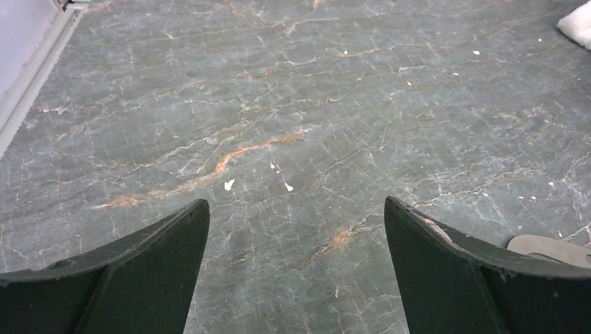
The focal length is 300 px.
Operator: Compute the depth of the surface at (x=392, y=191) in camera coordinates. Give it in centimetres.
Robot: approximately 24.3 cm
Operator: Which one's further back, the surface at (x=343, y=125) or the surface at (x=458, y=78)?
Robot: the surface at (x=458, y=78)
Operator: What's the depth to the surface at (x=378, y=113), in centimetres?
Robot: approximately 28.9 cm
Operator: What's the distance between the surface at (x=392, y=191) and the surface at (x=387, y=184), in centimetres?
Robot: approximately 0.7 cm
